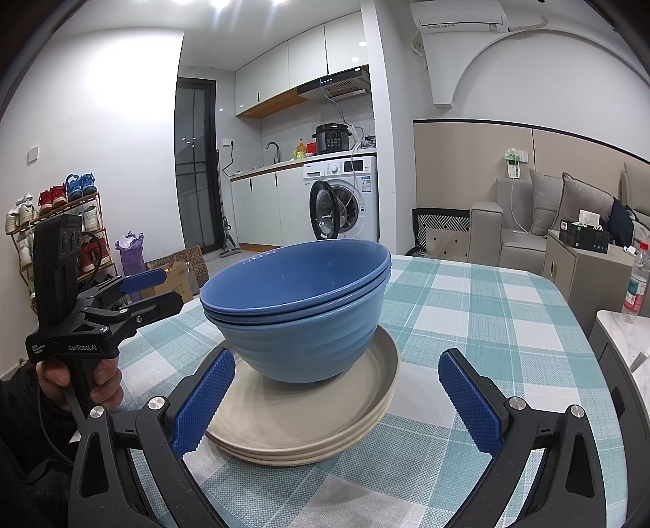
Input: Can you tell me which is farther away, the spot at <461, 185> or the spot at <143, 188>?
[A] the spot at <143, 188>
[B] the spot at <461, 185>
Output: [B]
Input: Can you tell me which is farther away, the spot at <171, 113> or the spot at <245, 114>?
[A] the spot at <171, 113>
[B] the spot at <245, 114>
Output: [B]
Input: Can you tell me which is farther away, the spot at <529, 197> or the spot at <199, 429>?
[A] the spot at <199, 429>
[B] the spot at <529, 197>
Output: [B]
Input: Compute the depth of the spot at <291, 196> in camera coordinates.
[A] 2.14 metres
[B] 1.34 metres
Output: [A]
